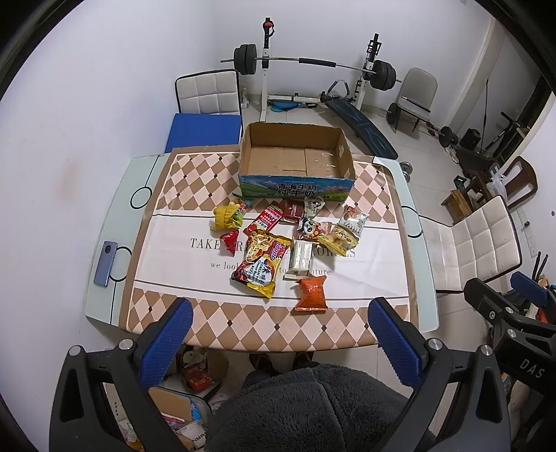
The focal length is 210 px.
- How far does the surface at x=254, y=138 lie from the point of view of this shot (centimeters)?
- Maybe 71.2 cm.
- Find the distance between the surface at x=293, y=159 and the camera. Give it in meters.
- Estimated at 0.726 m.
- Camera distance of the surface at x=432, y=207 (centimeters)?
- 159.0 cm, roughly.
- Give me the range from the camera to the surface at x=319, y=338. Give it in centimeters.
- Estimated at 49.1 cm.
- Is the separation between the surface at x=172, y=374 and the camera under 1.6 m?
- Yes
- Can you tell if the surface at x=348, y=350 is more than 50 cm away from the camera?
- Yes
